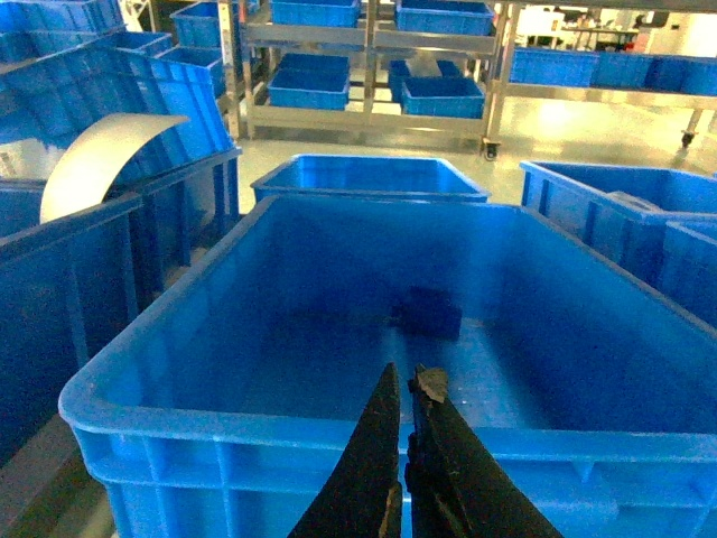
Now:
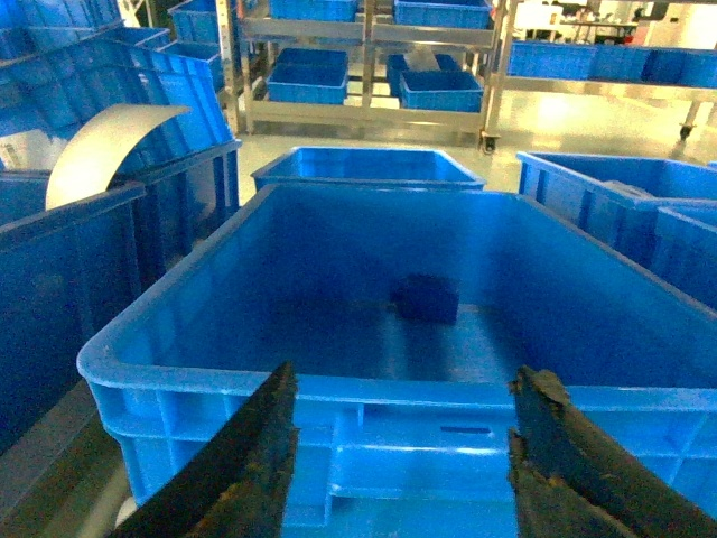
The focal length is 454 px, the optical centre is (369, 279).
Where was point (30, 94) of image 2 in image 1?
[26, 103]
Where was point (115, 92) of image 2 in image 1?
[113, 100]
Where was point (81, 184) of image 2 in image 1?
[76, 196]
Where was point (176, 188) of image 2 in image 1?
[174, 198]
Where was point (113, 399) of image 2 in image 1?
[97, 440]
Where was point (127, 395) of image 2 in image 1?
[111, 437]
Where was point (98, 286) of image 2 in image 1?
[92, 300]
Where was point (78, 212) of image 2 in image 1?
[73, 225]
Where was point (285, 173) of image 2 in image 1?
[285, 183]
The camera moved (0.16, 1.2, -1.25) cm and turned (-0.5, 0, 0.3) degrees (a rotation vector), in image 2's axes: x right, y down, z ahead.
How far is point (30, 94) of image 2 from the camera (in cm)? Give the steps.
In image 1: (26, 103)
Lens distortion: small
Without the rotation = (26, 103) rotated by (0.5, 0, -0.3) degrees = (24, 100)
Disparity in x = 24 − 30 = -6 px, too small to triangulate
Depth ≈ 55.1 cm
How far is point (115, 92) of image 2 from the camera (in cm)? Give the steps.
In image 1: (113, 100)
Lens distortion: small
Without the rotation = (113, 100) rotated by (0.5, 0, -0.3) degrees = (111, 97)
Disparity in y = 97 − 92 = 5 px, too small to triangulate
Depth ≈ 57.0 cm
